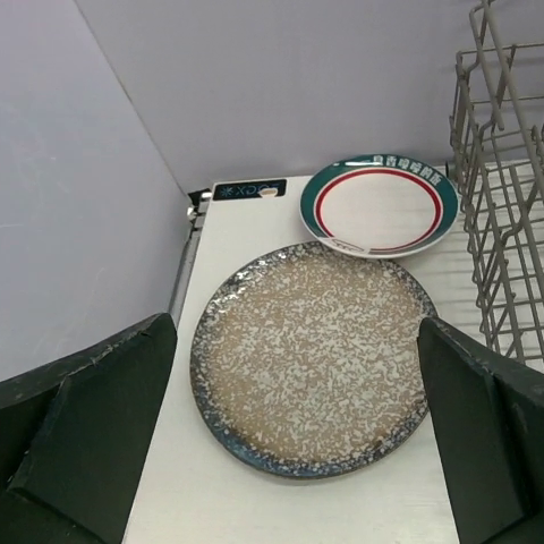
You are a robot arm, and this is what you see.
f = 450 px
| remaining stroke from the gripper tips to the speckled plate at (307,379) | 13.4 centimeters |
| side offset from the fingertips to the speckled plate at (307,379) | right 0.2 centimeters |
